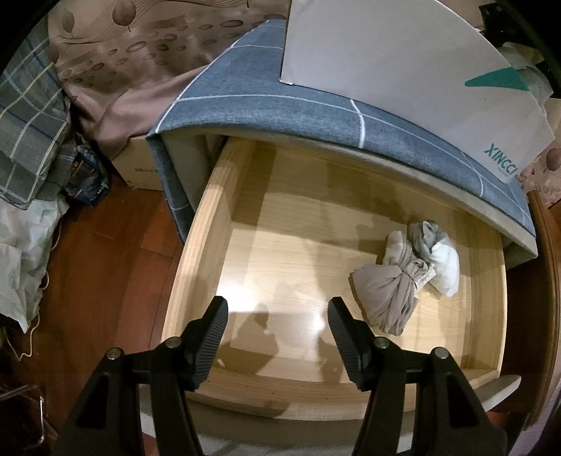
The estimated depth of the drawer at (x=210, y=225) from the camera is 16.3 cm.
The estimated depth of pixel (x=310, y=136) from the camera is 11.3 cm.
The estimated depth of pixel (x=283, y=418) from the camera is 11.3 cm.
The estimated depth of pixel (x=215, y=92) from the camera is 12.0 cm.
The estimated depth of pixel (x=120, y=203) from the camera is 57.0 cm.
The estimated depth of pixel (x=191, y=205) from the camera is 22.1 cm.
